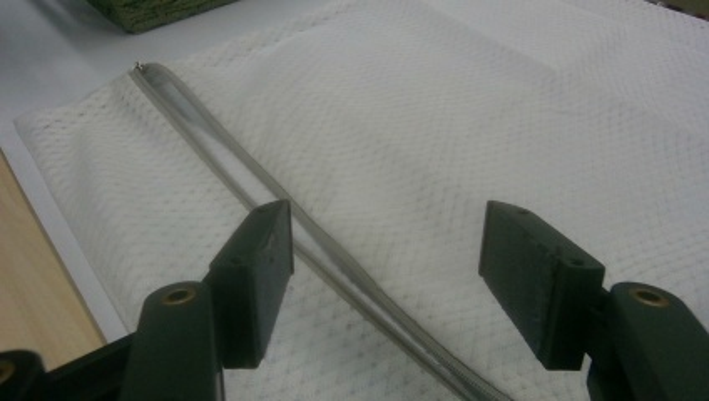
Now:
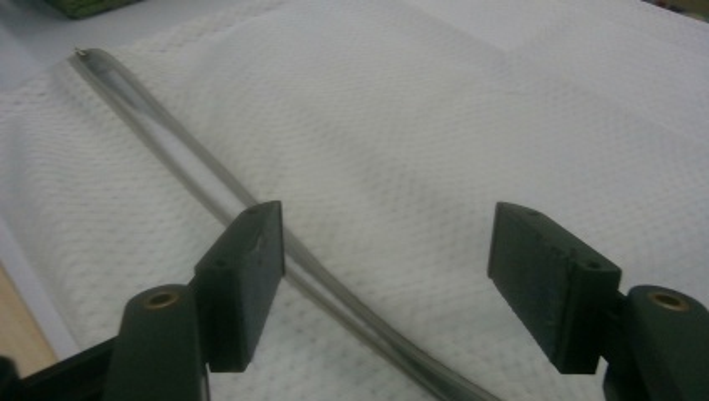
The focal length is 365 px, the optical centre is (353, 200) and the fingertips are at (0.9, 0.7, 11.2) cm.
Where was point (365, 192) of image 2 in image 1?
[419, 211]
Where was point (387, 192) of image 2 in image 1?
[441, 213]
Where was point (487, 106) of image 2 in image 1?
[538, 125]
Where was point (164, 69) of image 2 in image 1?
[218, 83]
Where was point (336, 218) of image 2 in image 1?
[391, 236]
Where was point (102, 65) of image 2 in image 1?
[158, 79]
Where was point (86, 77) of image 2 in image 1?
[145, 90]
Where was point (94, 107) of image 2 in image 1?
[153, 120]
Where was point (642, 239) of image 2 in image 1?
out of view
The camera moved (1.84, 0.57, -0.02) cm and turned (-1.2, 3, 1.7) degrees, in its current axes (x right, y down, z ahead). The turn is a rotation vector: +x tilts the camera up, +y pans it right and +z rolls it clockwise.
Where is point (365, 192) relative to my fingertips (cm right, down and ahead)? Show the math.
Same point in image 1: (419, 211)
Lens distortion: small
With the camera's turn undone = (419, 211) rotated by (1.2, -3, -1.7) degrees = (400, 202)
Parallax in x = 400 - 365 = 35 px
Pixels from centre = 400 - 353 = 47 px
Depth = (focal length * move right - pixels from centre * move ahead) / parallax = (365 * 1.84 - 47 * (-0.02)) / 35 = (671.6 - (-0.94)) / 35 = 672.54 / 35 = 19.2 cm
Right of the camera = (x - centre x) * depth / focal length = (365 - 353) * 19.2 / 365 = 0.6 cm
Down from the camera = (y - centre y) * depth / focal length = (192 - 200) * 19.2 / 365 = -0.4 cm
From the fingertips = (right, down, depth) - fingertips = (0.6, -0.4, 19.2) - (0.9, 0.7, 11.2) = (-0.3, -1.1, 8.0) cm
Is that point where the fingertips would close? no
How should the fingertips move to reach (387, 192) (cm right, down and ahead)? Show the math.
Same point in image 1: (441, 213)
Lens distortion: small
With the camera's turn undone = (441, 213) rotated by (1.2, -3, -1.7) degrees = (421, 203)
Parallax in x = 421 - 387 = 34 px
Pixels from centre = 421 - 353 = 68 px
Depth = (focal length * move right - pixels from centre * move ahead) / parallax = (365 * 1.84 - 68 * (-0.02)) / 34 = (671.6 - (-1.36)) / 34 = 672.96 / 34 = 19.8 cm
Right of the camera = (x - centre x) * depth / focal length = (387 - 353) * 19.8 / 365 = 1.8 cm
Down from the camera = (y - centre y) * depth / focal length = (192 - 200) * 19.8 / 365 = -0.4 cm
From the fingertips = (right, down, depth) - fingertips = (1.8, -0.4, 19.8) - (0.9, 0.7, 11.2) = (0.9, -1.1, 8.6) cm
Is that point where the fingertips would close? no
